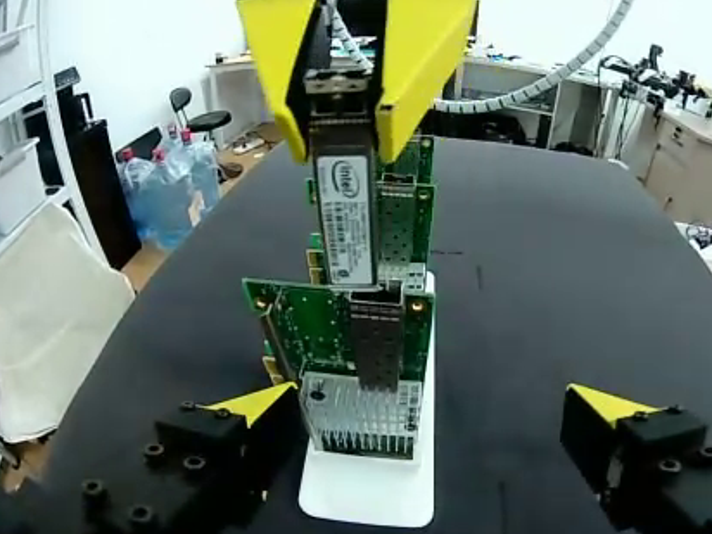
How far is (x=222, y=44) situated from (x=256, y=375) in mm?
3037

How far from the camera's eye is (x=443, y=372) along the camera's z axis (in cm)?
26.0

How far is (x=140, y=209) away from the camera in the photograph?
1649 millimetres

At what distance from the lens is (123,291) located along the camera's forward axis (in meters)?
0.802

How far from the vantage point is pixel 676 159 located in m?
1.288

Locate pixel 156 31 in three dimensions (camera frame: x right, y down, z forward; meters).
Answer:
(-1.398, -1.463, 1.742)

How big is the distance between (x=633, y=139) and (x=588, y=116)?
61.3cm

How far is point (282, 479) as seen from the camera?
20.2 centimetres

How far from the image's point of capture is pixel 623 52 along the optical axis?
6.245 feet

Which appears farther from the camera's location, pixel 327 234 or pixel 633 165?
pixel 633 165

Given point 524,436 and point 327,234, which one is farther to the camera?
point 524,436

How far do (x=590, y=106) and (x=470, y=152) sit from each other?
2.430 meters

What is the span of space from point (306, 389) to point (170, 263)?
12.30 inches

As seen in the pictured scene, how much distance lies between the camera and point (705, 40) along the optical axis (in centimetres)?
145.8

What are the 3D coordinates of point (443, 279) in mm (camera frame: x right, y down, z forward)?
(84, 12, 343)

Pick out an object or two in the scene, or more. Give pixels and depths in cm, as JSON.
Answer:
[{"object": "network port", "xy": [375, 348], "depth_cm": 11.7}, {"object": "optical module", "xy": [344, 197], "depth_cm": 9.1}]

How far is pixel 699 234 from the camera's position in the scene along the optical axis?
4.235ft

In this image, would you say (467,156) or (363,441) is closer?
(363,441)
